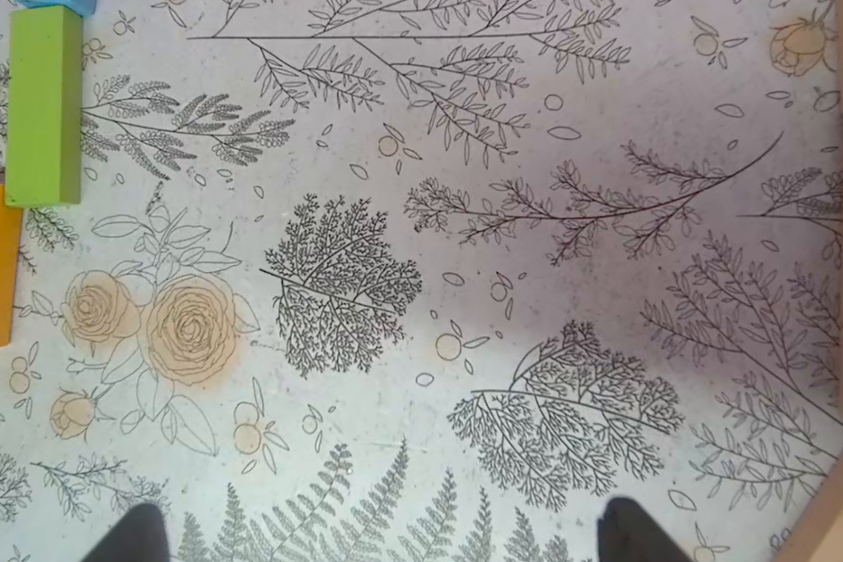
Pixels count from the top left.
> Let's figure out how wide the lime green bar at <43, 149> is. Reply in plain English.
It measures about 28mm.
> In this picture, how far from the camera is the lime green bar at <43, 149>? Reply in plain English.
Somewhere near 236mm.
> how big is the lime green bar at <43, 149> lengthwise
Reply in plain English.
About 75mm.
